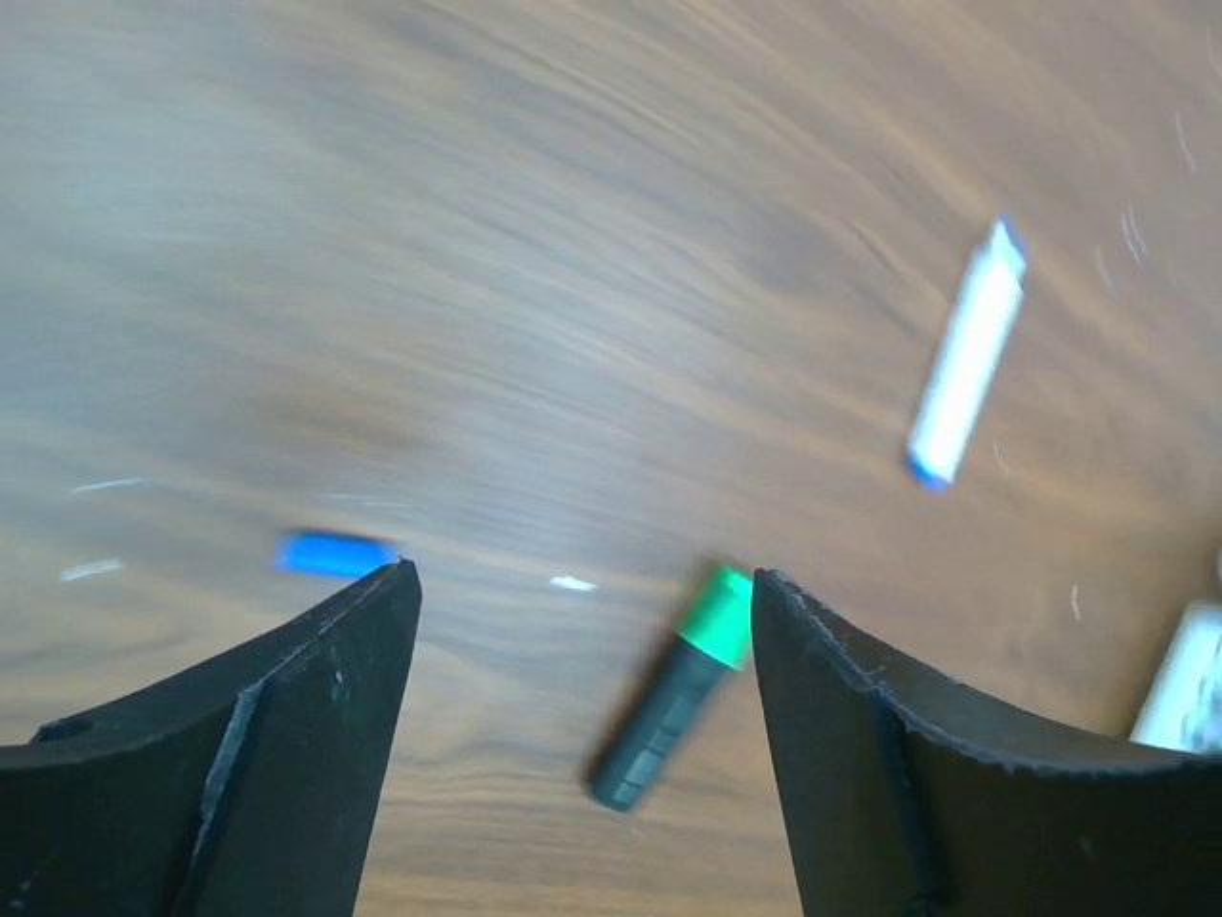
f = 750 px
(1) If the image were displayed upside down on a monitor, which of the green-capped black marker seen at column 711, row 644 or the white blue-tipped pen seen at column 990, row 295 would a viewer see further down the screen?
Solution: the white blue-tipped pen
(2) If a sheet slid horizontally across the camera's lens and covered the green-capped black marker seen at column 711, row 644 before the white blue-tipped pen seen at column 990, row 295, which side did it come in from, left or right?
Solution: left
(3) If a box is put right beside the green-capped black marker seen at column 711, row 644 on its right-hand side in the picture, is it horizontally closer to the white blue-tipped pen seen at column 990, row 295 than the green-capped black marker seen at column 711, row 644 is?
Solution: yes
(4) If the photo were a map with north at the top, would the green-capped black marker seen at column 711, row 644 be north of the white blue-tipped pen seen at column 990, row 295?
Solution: no
